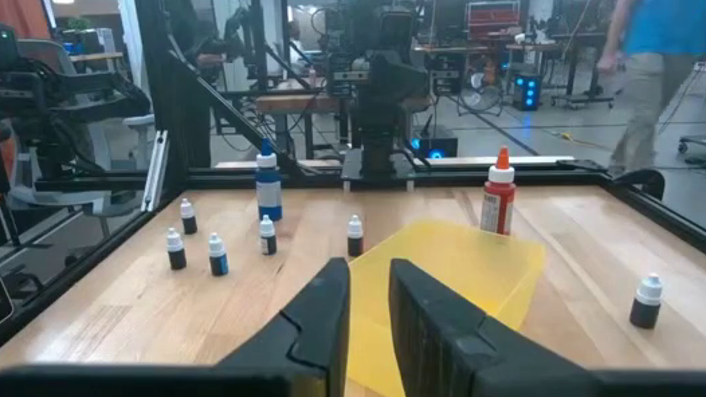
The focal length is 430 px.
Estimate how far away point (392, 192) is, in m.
0.735
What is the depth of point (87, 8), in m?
3.758
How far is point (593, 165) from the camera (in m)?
0.754
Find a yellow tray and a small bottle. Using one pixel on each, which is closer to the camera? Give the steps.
Yellow tray: pixel (489, 264), depth ≈ 40.3 cm
Small bottle: pixel (650, 291), depth ≈ 36.0 cm
Compare the depths: 36.0 < 40.3
Answer: small bottle
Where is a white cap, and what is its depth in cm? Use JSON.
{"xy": [355, 227], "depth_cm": 51.0}
